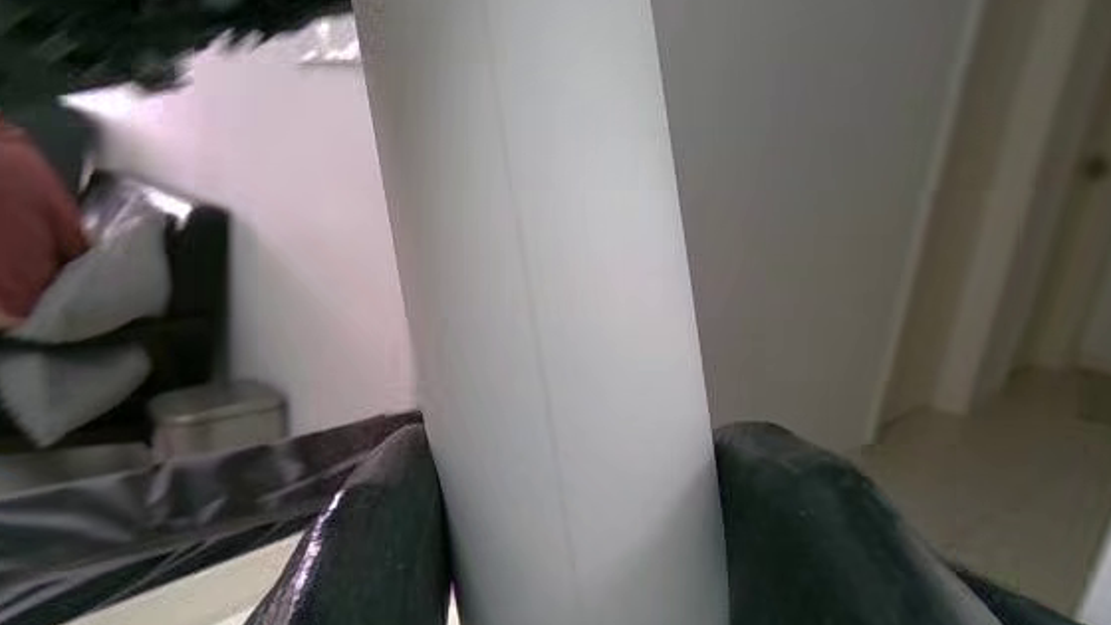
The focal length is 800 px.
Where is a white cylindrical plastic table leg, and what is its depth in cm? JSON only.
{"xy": [542, 393], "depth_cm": 7.9}
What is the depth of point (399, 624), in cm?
6.5
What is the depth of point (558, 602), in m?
0.081
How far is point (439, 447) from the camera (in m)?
0.087
